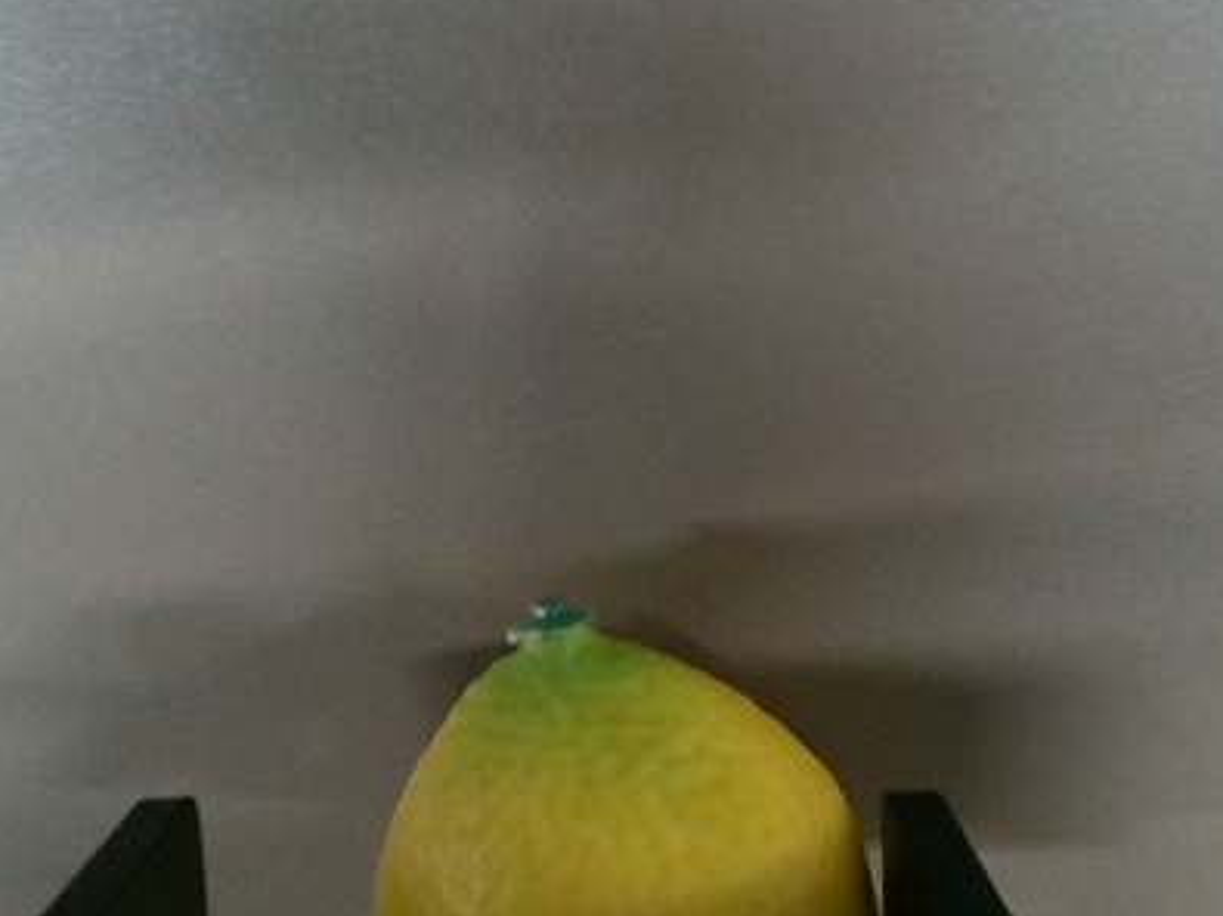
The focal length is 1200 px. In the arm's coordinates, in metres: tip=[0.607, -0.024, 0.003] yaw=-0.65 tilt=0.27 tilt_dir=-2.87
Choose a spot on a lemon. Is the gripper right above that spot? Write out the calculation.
Lemon: pixel (626, 914)
Spot straight below the gripper: (545, 815)
Error right in the picture ≈ 0.016 m
Error up in the picture ≈ 0.016 m (measured parallel to the ground, though from here the point appears below the landing spot)
Picture right, in the arm's axes = (cos(yaw), sin(yaw)) = (cos(-0.65), sin(-0.65)) = (0.796, -0.605)
Picture up, in the arm's axes = (-sin(yaw), cos(yaw)) = (0.605, 0.796)
Move = error right × picture right + error up × picture up = 0.016 × (0.796, -0.605) + 0.016 × (0.605, 0.796) = (0.022, 0.003) m
Target = tip + move = (0.607, -0.024) + (0.022, 0.003) = (0.629, -0.021) m
Distance to move = √(0.022² + 0.003²) = 0.022 m
Lined up (within 0.02 m)? 0.022 ≥ 0.02, so no
